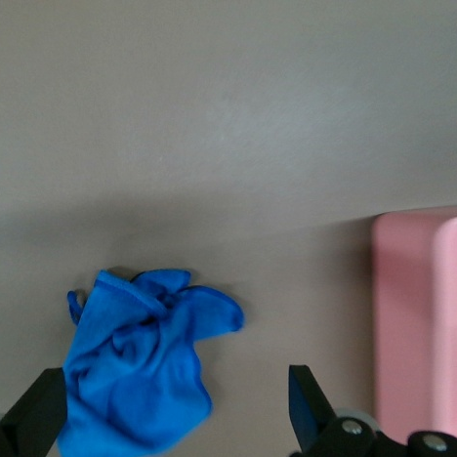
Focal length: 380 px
Input: If someone looks at a mirrored copy of this photo, which side, left or right, should they search for the rag @ 143,367?
Output: right
Input: In a selfie-style mirrored version of this photo, is the rag @ 143,367 on the right side?
Output: yes
